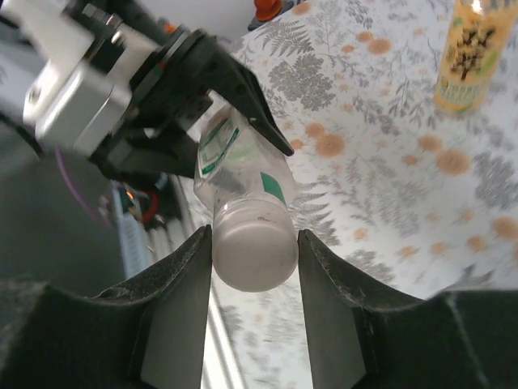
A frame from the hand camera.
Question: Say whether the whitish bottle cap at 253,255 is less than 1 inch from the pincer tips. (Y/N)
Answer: Y.

